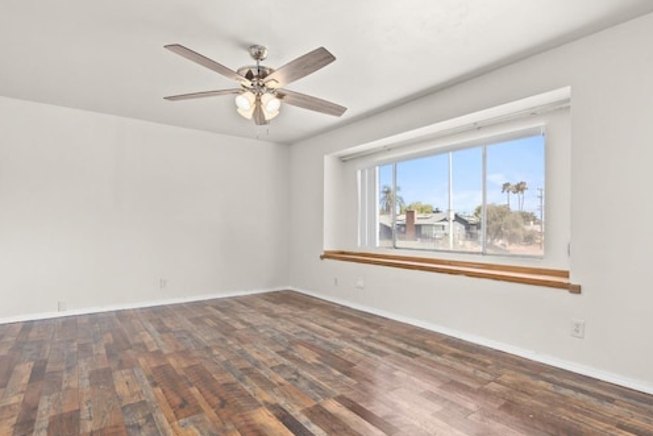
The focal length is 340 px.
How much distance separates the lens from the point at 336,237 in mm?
5581

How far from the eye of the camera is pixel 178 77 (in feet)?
11.0

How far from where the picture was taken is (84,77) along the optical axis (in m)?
3.37

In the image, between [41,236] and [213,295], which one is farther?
[213,295]

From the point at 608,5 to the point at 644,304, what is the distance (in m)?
2.00

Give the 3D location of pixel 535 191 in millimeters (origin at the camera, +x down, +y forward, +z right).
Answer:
(-252, 3455, 2061)

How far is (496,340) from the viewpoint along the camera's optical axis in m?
3.13

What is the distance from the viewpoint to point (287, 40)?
105 inches

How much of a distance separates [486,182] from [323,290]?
2.78m

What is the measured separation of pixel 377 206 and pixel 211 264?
2706 mm

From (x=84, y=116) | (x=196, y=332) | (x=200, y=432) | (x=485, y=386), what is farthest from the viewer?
(x=84, y=116)

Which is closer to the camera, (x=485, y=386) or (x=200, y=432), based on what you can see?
(x=200, y=432)

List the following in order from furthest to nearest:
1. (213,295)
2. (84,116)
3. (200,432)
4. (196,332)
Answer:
1. (213,295)
2. (84,116)
3. (196,332)
4. (200,432)

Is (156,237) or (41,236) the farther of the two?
(156,237)

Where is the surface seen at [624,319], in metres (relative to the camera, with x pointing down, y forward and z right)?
(0.72, 2.44, 2.10)

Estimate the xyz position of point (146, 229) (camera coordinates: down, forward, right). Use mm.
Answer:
(175, 4741, -2505)

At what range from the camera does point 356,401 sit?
7.06 feet

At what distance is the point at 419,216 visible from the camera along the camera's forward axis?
4701 mm

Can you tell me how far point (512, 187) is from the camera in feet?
12.0

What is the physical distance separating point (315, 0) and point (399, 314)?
3.28 m

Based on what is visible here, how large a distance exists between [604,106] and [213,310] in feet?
14.7

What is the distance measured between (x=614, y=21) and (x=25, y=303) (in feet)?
20.4

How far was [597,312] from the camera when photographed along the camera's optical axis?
256 centimetres
